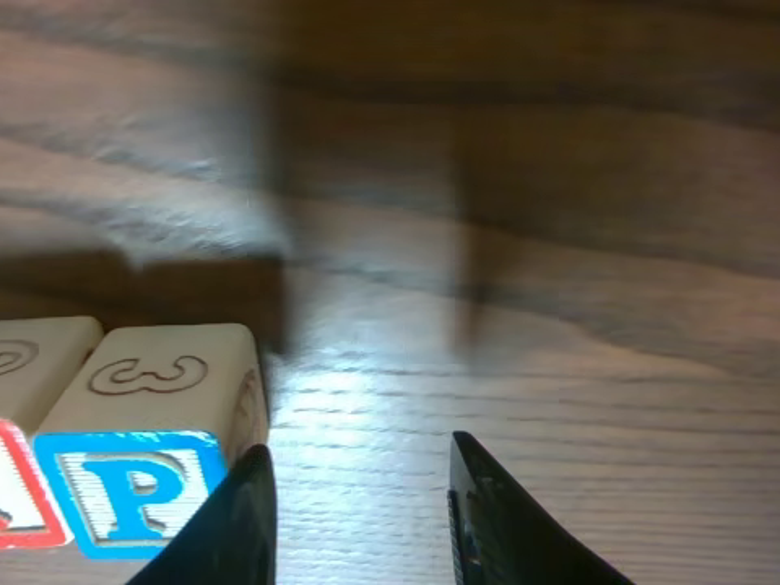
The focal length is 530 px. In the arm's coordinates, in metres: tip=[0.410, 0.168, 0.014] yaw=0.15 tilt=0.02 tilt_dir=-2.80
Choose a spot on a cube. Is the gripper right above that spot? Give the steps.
Cube: pixel (158, 416)
Where the gripper would land: (347, 407)
Error right in the image ~ -0.030 m
Error up in the image ~ 0.019 m
Image right, in the arm's axes = (cos(yaw), sin(yaw)) = (cos(0.15), sin(0.15)) = (0.989, 0.149)
Image up, in the arm's axes = (-sin(yaw), cos(yaw)) = (-0.149, 0.989)
Move = error right * image right + error up * image up = -0.030 * (0.989, 0.149) + 0.019 * (-0.149, 0.989) = (-0.033, 0.014) m
Target = tip + move = (0.410, 0.168) + (-0.033, 0.014) = (0.377, 0.182) m
Distance to move = sqrt((-0.033)**2 + 0.014**2) = 0.036 m
Lined up (within 0.02 m)? 0.036 >= 0.02, so no
